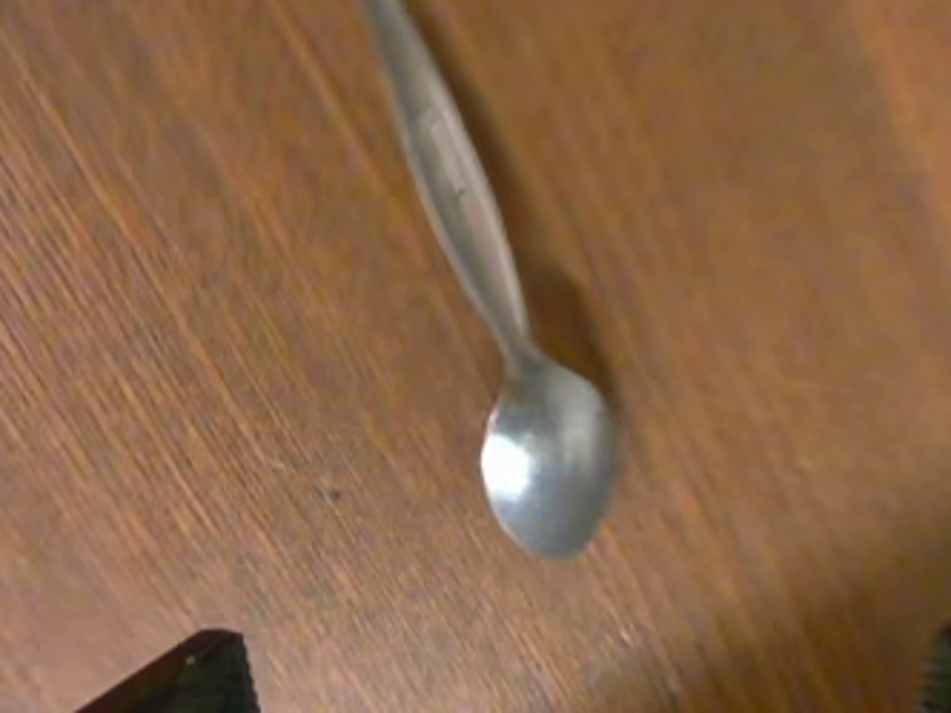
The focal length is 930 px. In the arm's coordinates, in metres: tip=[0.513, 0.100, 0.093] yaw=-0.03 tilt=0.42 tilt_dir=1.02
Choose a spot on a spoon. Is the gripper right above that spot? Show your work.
Spoon: pixel (548, 448)
Going straight down, the gripper lands at: (488, 477)
Error right in the picture ≈ 0.012 m
Error up in the picture ≈ 0.005 m
Picture right, in the arm's axes = (cos(yaw), sin(yaw)) = (cos(-0.03), sin(-0.03)) = (1.000, -0.030)
Picture up, in the arm's axes = (-sin(yaw), cos(yaw)) = (0.030, 1.000)
Move = error right × picture right + error up × picture up = 0.012 × (1.000, -0.030) + 0.005 × (0.030, 1.000) = (0.012, 0.005) m
Target = tip + move = (0.513, 0.100) + (0.012, 0.005) = (0.525, 0.105) m
Distance to move = √(0.012² + 0.005²) = 0.013 m
Lined up (within 0.02 m)? 0.013 < 0.02, so yes
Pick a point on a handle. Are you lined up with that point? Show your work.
Handle: pixel (433, 136)
Going straight down, the gripper lands at: (488, 477)
Error right in the picture ≈ -0.010 m
Error up in the picture ≈ 0.067 m
Picture right, in the arm's axes = (cos(yaw), sin(yaw)) = (cos(-0.03), sin(-0.03)) = (1.000, -0.030)
Picture up, in the arm's axes = (-sin(yaw), cos(yaw)) = (0.030, 1.000)
Move = error right × picture right + error up × picture up = -0.010 × (1.000, -0.030) + 0.067 × (0.030, 1.000) = (-0.008, 0.067) m
Target = tip + move = (0.513, 0.100) + (-0.008, 0.067) = (0.505, 0.167) m
Distance to move = √((-0.008)² + 0.067²) = 0.067 m
Lined up (within 0.02 m)? 0.067 ≥ 0.02, so no
